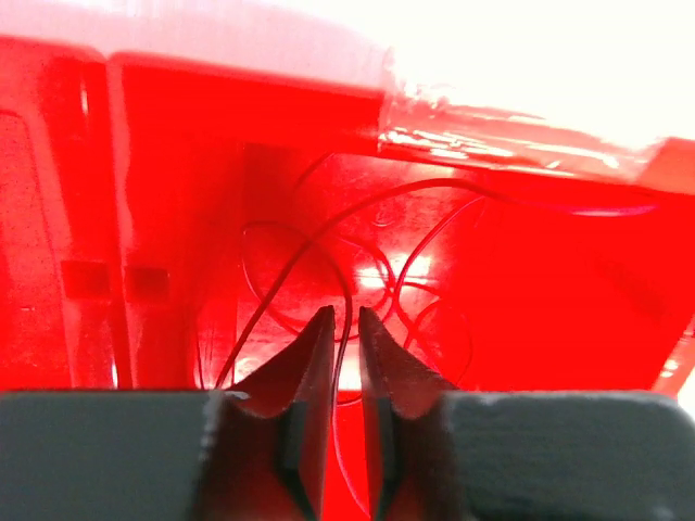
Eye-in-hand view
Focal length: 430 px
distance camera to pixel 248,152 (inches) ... 5.1
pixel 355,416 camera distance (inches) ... 7.0
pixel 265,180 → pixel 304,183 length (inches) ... 0.5
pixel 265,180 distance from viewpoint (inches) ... 5.3
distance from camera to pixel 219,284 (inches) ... 5.5
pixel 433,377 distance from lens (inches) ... 3.4
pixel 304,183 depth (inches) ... 5.4
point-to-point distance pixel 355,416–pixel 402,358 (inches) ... 3.5
